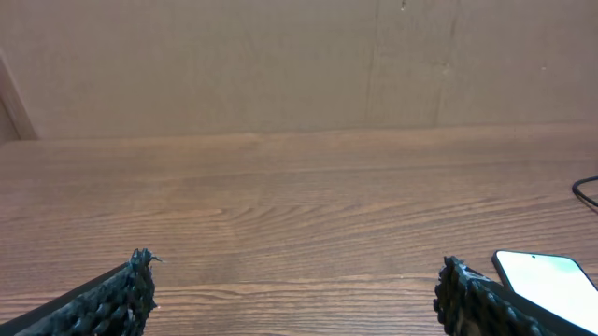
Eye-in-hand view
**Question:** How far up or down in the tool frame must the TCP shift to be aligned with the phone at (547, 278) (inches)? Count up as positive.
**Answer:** -5.8

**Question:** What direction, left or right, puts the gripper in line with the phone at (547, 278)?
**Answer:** right

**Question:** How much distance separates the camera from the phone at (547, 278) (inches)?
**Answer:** 11.2

